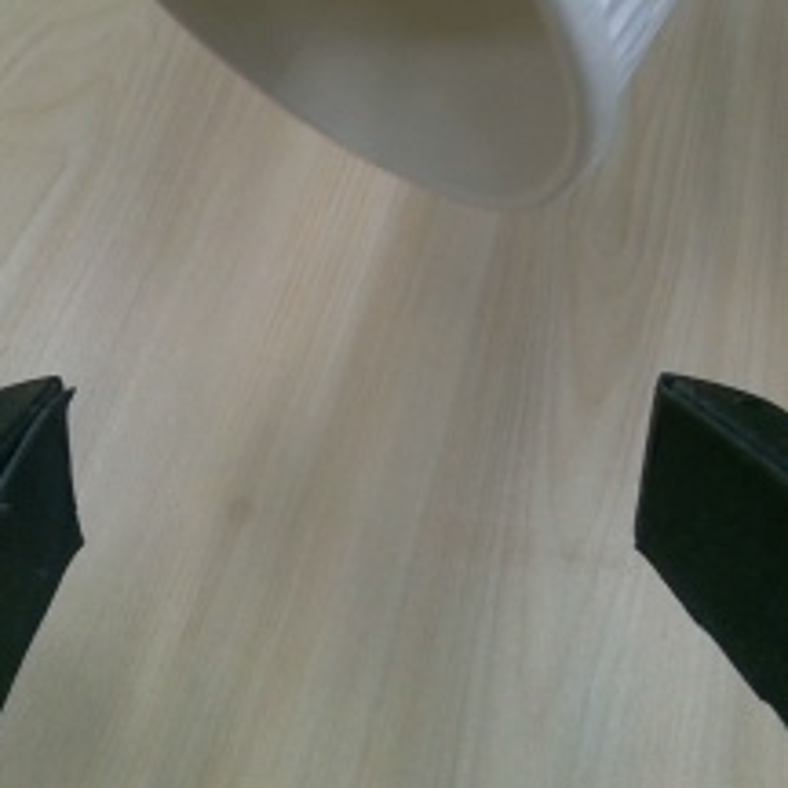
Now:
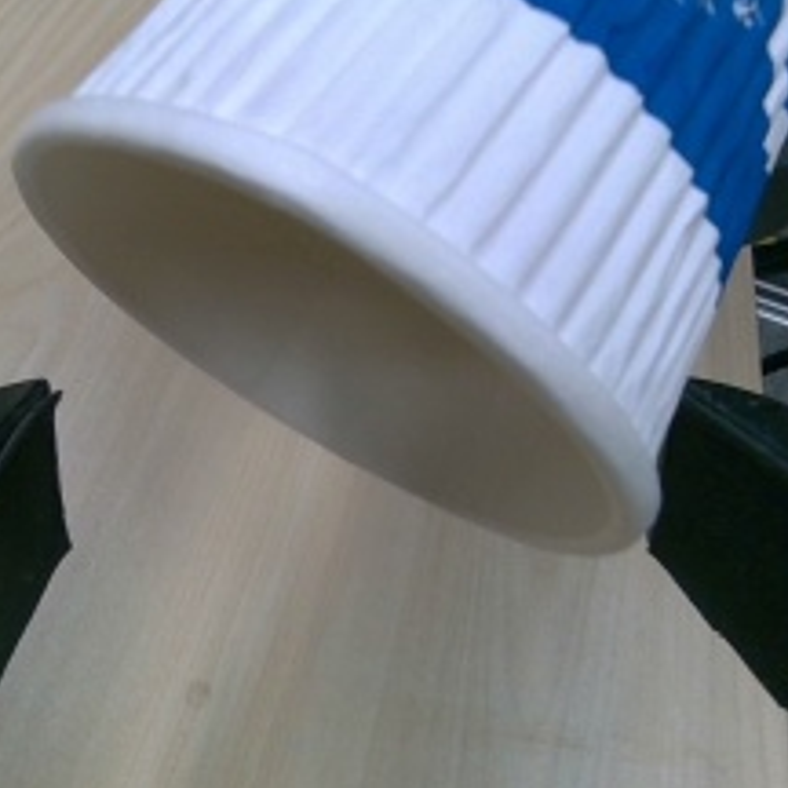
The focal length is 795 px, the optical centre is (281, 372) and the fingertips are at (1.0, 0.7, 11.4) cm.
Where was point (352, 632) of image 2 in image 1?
[394, 455]
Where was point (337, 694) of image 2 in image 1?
[378, 513]
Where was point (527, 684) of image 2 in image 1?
[569, 504]
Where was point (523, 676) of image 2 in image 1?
[566, 496]
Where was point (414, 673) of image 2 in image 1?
[455, 496]
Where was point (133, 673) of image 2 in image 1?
[176, 489]
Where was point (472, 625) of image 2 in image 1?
[516, 449]
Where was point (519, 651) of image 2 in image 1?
[563, 474]
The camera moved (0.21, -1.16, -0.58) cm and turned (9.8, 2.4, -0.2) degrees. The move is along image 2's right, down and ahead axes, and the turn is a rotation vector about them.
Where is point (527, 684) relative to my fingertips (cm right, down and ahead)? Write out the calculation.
Match in image 1: (569, 504)
Lens distortion: small
Without the rotation = (569, 504) rotated by (-9.8, -2.4, 0.2) degrees = (543, 647)
Shift in y = 647 - 684 = -37 px
Pixels from centre = 647 - 372 = 275 px
Depth = (focal length * move down - pixels from centre * move ahead) / shift = (795 * (-1.16) - 275 * (-0.58)) / (-37) = (-922.2 - (-159.5)) / (-37) = -762.7 / (-37) = 20.6 cm
Right of the camera = (x - centre x) * depth / focal length = (527 - 281) * 20.6 / 795 = 6.4 cm
Down from the camera = (y - centre y) * depth / focal length = (684 - 372) * 20.6 / 795 = 8.1 cm
From the fingertips = (right, down, depth) - fingertips = (6.4, 8.1, 20.6) - (1.0, 0.7, 11.4) = (5.4, 7.4, 9.2) cm
Between the fingers? no
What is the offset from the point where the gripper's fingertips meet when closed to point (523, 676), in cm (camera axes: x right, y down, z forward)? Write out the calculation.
Match in image 1: (566, 496)
Lens distortion: small
Without the rotation = (566, 496) rotated by (-9.8, -2.4, 0.2) degrees = (539, 639)
Shift in y = 639 - 676 = -37 px
Pixels from centre = 639 - 372 = 267 px
Depth = (focal length * move down - pixels from centre * move ahead) / shift = (795 * (-1.16) - 267 * (-0.58)) / (-37) = (-922.2 - (-154.86)) / (-37) = -767.34 / (-37) = 20.7 cm
Right of the camera = (x - centre x) * depth / focal length = (523 - 281) * 20.7 / 795 = 6.3 cm
Down from the camera = (y - centre y) * depth / focal length = (676 - 372) * 20.7 / 795 = 7.9 cm
From the fingertips = (right, down, depth) - fingertips = (6.3, 7.9, 20.7) - (1.0, 0.7, 11.4) = (5.3, 7.2, 9.3) cm
Between the fingers? no
